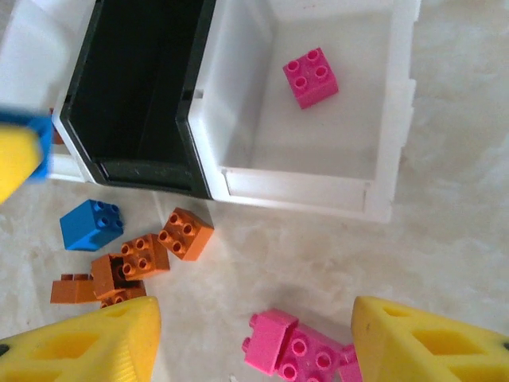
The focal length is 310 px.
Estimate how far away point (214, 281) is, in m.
0.247
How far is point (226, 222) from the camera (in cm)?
25.5
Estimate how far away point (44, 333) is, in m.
0.068
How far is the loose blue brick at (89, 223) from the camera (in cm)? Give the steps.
True span ≈ 4.3 cm
Opposite edges: (78, 206), (103, 246)
Apparent span = √((103 - 78)² + (246 - 206)²) = 47 px
Distance = focal length · true span / apparent span = 310 · 4.3 / 47 = 28.4 cm
